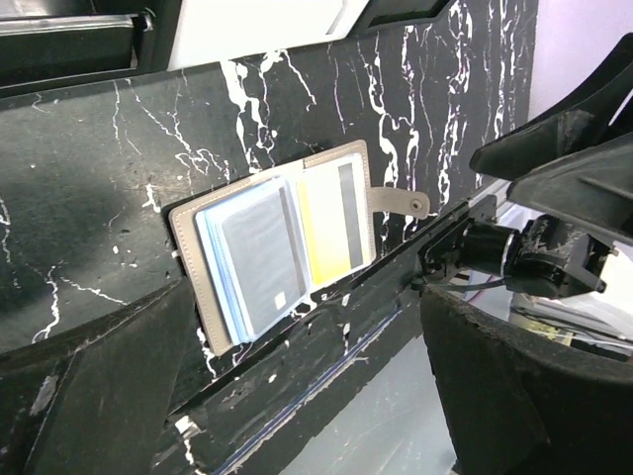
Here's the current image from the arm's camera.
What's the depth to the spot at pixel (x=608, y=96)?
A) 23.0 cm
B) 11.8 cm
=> A
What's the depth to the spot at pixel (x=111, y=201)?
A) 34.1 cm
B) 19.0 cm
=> B
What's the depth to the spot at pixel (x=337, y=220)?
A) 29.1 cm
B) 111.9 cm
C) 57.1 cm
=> A
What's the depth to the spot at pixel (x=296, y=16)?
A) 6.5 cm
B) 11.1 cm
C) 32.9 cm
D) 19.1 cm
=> D
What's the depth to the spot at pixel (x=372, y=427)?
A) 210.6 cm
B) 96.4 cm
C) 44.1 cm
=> C
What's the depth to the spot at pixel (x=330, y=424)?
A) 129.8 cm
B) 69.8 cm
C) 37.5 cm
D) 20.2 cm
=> C
